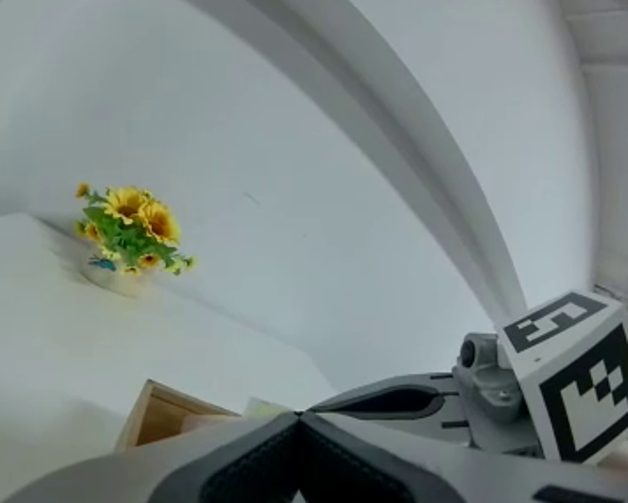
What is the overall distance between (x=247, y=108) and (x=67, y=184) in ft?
1.33

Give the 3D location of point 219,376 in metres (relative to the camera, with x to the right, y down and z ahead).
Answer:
(-0.143, 0.189, 0.360)

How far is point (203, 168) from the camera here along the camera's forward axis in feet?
1.75

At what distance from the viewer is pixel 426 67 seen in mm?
548

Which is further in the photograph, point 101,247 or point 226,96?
point 226,96

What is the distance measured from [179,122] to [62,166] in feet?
0.83

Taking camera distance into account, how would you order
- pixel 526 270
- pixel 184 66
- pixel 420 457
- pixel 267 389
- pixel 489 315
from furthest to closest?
pixel 489 315 → pixel 526 270 → pixel 184 66 → pixel 267 389 → pixel 420 457

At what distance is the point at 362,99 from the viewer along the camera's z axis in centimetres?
66.0

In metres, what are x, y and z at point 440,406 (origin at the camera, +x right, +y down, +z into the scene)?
(0.073, 0.086, 0.128)

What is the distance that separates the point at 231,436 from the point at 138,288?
0.44m

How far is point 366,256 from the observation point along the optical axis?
791 mm

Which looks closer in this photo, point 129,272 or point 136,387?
point 136,387

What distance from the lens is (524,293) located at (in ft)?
3.77

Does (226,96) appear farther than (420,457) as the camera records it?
Yes

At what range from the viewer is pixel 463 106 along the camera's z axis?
636mm

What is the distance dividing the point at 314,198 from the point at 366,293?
13.71 inches

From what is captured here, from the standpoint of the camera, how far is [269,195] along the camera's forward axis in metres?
0.61

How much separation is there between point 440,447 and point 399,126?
80.8cm

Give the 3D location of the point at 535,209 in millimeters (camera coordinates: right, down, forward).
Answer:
(962, -209, 996)

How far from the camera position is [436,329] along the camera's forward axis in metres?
1.08

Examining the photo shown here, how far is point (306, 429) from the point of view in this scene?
0.09 meters

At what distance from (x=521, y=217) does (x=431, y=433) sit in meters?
1.15

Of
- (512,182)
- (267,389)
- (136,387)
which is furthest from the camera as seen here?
(512,182)
